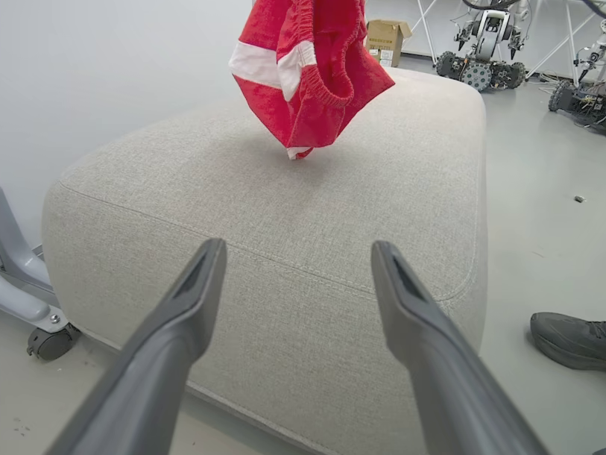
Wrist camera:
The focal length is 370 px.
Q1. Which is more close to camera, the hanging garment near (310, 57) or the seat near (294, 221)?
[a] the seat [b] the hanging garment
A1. b

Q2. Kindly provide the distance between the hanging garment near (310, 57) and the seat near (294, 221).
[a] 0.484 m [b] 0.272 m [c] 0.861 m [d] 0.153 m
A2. d

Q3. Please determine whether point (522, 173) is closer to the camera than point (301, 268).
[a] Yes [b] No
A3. b

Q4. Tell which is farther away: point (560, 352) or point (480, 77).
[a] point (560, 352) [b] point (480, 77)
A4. b

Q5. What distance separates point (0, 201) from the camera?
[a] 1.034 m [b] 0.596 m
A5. b

